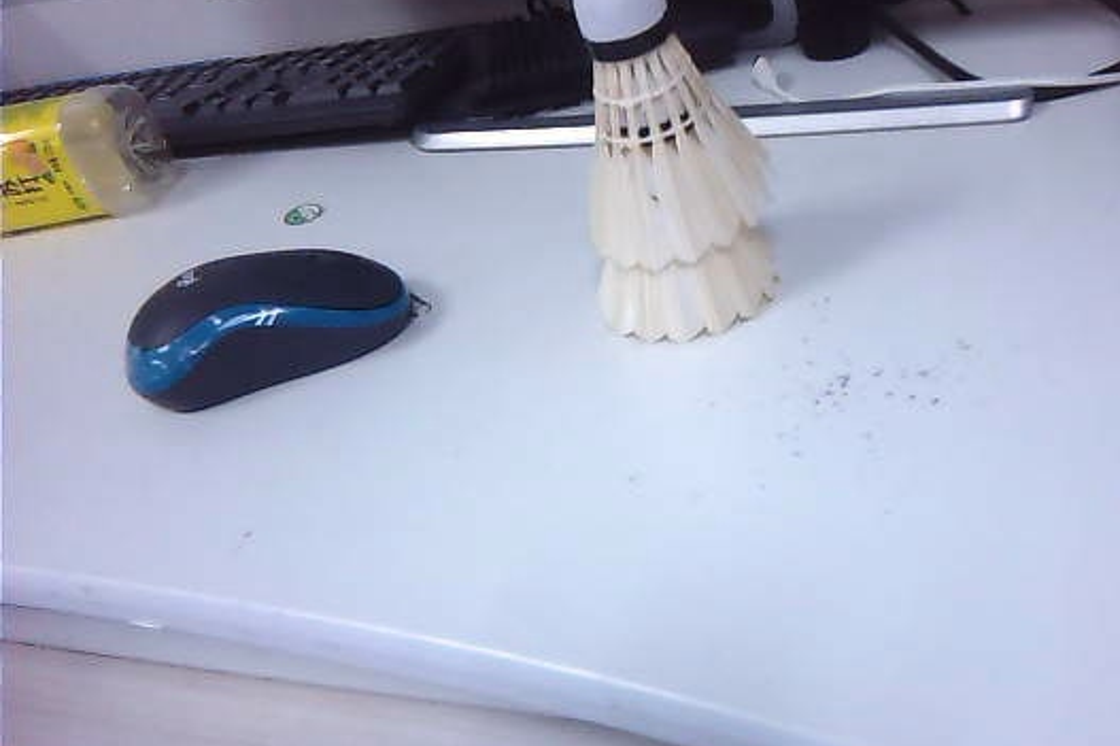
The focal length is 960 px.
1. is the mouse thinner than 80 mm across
Yes
